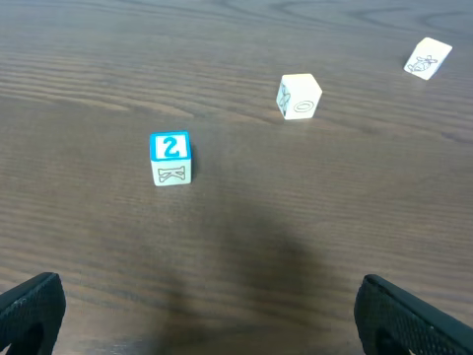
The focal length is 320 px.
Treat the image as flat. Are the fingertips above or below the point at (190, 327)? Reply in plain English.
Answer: In the image, the fingertips are above the point at (190, 327).
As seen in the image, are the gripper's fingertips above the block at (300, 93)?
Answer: No.
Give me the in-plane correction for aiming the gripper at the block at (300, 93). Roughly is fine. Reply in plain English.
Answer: Slide 84 mm right and 14 mm up.
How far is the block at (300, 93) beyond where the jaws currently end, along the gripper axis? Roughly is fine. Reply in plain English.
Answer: 224 mm ahead.
